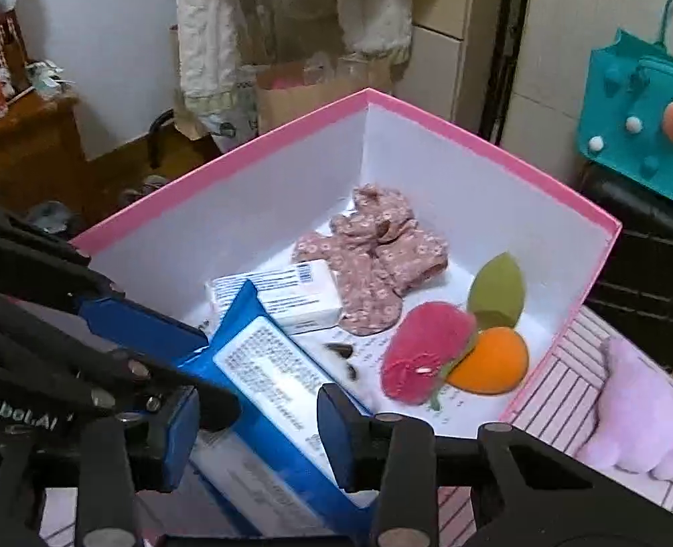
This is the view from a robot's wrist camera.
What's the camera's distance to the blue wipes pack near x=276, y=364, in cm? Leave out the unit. 20.9
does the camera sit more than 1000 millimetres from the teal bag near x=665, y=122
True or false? false
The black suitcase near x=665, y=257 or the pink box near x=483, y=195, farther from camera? black suitcase
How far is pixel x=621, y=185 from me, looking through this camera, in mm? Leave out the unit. 735
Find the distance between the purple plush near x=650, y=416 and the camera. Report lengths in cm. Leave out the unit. 26.2
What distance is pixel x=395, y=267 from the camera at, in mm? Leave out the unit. 335
